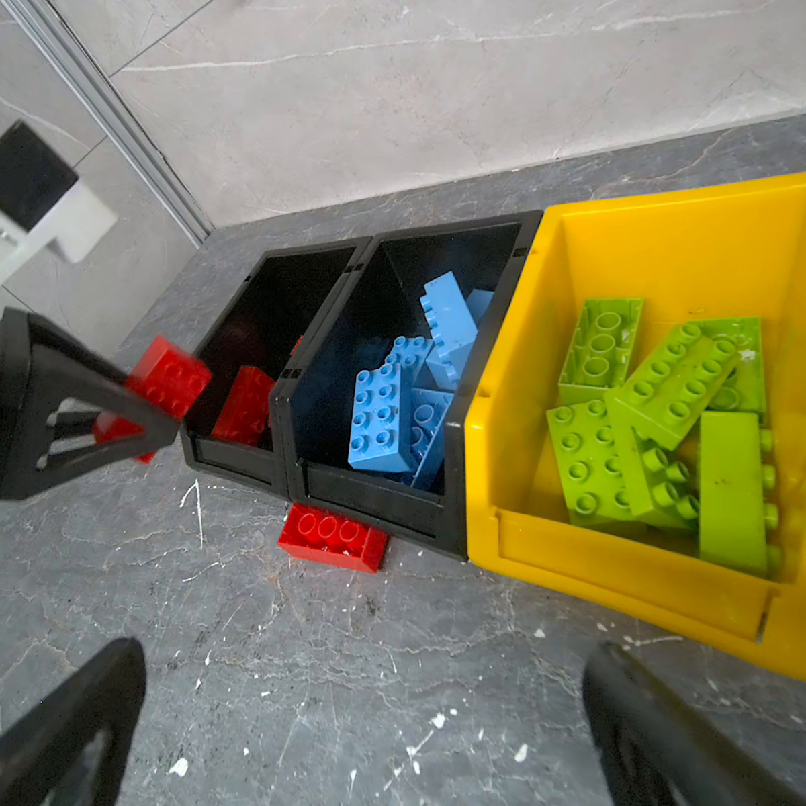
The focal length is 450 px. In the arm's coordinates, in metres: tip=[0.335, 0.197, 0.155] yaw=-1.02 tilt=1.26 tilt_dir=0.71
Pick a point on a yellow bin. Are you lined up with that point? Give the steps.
Yellow bin: at (749, 247)
Going straight down, the gripper lands at: (510, 754)
Error right in the image ~ 0.168 m
Error up in the image ~ 0.172 m
Image right, in the arm's axes = (cos(yaw), sin(yaw)) = (cos(-1.02), sin(-1.02)) = (0.523, -0.852)
Image up, in the arm's axes = (-sin(yaw), cos(yaw)) = (0.852, 0.523)
Move = error right * image right + error up * image up = 0.168 * (0.523, -0.852) + 0.172 * (0.852, 0.523) = (0.234, -0.053) m
Target = tip + move = (0.335, 0.197) + (0.234, -0.053) = (0.569, 0.144) m
Length of the move = sqrt(0.234**2 + (-0.053)**2) = 0.240 m
Lined up (within 0.02 m)? 0.240 >= 0.02, so no
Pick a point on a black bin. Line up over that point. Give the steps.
Black bin: at (481, 250)
Going straight down, the gripper lands at: (510, 754)
Error right in the image ~ 0.049 m (measured parallel to the ground, though from here the point appears left of the landing spot)
Error up in the image ~ 0.227 m
Image right, in the arm's axes = (cos(yaw), sin(yaw)) = (cos(-1.02), sin(-1.02)) = (0.523, -0.852)
Image up, in the arm's axes = (-sin(yaw), cos(yaw)) = (0.852, 0.523)
Move = error right * image right + error up * image up = 0.049 * (0.523, -0.852) + 0.227 * (0.852, 0.523) = (0.219, 0.077) m
Target = tip + move = (0.335, 0.197) + (0.219, 0.077) = (0.554, 0.274) m
Length of the move = sqrt(0.219**2 + 0.077**2) = 0.232 m
Already lined up (within 0.02 m)? 0.232 >= 0.02, so no
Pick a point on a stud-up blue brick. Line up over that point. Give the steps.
Stud-up blue brick: at (382, 390)
Going straight down, the gripper lands at: (510, 754)
Error right in the image ~ -0.028 m
Error up in the image ~ 0.164 m
Image right, in the arm's axes = (cos(yaw), sin(yaw)) = (cos(-1.02), sin(-1.02)) = (0.523, -0.852)
Image up, in the arm's axes = (-sin(yaw), cos(yaw)) = (0.852, 0.523)
Move = error right * image right + error up * image up = -0.028 * (0.523, -0.852) + 0.164 * (0.852, 0.523) = (0.125, 0.110) m
Target = tip + move = (0.335, 0.197) + (0.125, 0.110) = (0.460, 0.307) m
Length of the move = sqrt(0.125**2 + 0.110**2) = 0.167 m
Already lined up (within 0.02 m)? 0.167 >= 0.02, so no
